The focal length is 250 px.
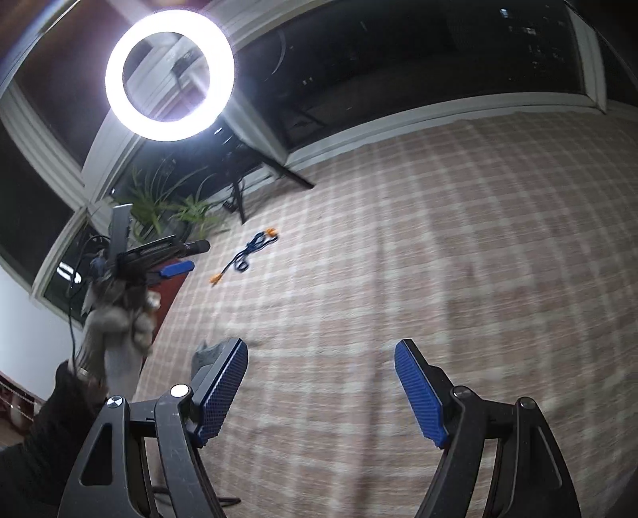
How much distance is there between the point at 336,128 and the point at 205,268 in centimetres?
41.2

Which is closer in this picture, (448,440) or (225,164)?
(448,440)

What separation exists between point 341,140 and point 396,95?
163 mm

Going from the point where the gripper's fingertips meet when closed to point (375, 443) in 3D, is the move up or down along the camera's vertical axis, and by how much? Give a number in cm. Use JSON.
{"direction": "down", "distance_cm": 10.1}

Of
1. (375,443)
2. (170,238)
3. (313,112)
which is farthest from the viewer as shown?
(313,112)

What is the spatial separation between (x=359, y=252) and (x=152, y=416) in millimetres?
267

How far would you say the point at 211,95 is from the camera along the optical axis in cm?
27.6

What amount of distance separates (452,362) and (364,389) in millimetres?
80

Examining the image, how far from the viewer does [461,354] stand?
172 millimetres

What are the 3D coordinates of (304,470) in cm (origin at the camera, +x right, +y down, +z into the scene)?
(-1.2, 17.8, 17.4)

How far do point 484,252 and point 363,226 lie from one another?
155 mm

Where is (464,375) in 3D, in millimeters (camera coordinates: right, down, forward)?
(119, 79, 161)

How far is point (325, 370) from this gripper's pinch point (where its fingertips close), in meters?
0.114

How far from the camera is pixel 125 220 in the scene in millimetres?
221

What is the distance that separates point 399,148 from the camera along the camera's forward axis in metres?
0.375

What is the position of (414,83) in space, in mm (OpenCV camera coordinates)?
(196, -392, 355)

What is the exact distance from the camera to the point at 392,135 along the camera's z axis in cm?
41.3

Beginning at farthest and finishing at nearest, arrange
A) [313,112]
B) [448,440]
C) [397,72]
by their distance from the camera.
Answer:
[313,112] > [397,72] > [448,440]

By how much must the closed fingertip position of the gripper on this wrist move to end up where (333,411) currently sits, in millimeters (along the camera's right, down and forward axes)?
(13, 86, 71)

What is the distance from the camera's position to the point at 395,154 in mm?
371

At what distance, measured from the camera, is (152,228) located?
0.560 metres

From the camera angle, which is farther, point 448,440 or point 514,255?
point 514,255

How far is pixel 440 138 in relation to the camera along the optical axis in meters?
0.340

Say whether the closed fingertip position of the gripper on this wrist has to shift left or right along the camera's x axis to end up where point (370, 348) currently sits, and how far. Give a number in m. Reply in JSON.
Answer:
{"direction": "right", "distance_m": 0.048}

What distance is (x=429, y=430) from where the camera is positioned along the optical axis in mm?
64

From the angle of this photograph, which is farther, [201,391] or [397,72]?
[397,72]

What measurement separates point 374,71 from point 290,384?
1.804 ft
